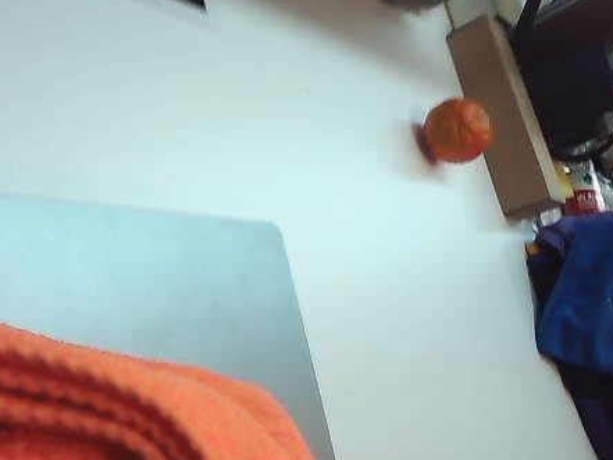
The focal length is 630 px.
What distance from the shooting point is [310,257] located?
511 millimetres

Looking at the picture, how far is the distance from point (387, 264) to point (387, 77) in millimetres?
270

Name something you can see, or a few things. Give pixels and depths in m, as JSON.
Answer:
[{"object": "orange rag", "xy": [31, 420], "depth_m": 0.083}]

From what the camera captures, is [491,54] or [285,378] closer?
[285,378]

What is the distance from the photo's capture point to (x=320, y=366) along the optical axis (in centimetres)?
46.9

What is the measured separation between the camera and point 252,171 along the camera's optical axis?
494mm

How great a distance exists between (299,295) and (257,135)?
0.137 meters

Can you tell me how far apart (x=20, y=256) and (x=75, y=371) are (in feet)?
0.771

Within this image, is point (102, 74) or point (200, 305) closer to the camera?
point (200, 305)

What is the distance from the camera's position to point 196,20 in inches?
20.22

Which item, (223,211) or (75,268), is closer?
(75,268)

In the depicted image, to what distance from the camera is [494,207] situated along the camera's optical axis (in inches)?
35.02

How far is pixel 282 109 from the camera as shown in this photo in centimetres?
56.2

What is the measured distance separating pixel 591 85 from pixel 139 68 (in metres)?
0.696

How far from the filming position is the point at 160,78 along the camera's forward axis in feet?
1.486

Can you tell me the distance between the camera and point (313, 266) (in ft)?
1.675

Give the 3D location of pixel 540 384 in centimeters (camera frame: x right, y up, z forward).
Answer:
(28.8, -19.1, 79.1)

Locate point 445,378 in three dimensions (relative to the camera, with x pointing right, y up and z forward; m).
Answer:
(0.133, -0.143, 0.610)
